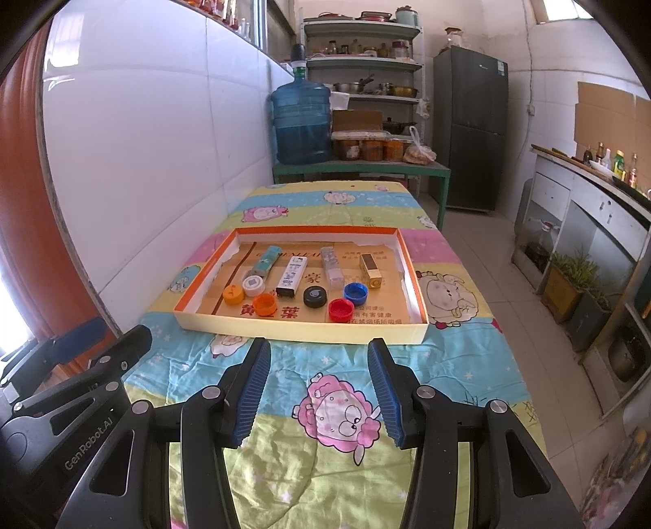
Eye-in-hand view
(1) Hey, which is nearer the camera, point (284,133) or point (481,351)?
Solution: point (481,351)
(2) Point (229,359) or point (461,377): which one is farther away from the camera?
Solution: point (229,359)
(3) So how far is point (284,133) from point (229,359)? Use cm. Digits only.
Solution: 104.5
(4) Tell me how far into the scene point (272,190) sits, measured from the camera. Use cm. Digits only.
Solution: 76.8
